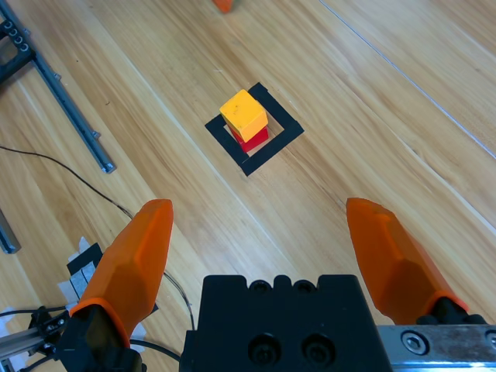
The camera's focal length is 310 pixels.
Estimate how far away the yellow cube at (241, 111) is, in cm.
36.8
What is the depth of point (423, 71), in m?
0.41
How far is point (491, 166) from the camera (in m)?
0.38
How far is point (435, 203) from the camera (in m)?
0.38
